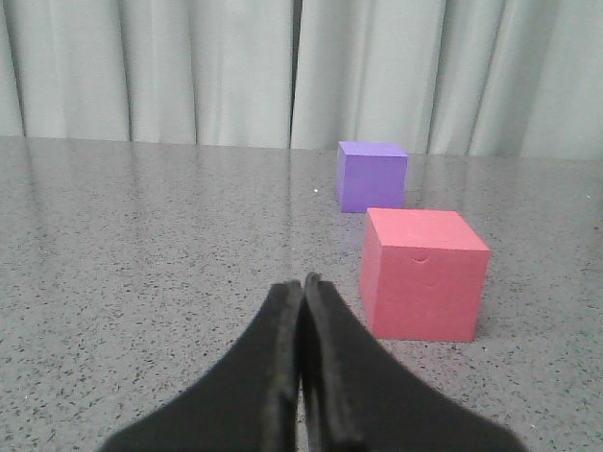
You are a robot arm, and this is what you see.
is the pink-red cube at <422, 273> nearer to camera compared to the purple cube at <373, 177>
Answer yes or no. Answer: Yes
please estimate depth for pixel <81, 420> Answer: 21.5cm
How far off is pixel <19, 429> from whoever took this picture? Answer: 20.9cm
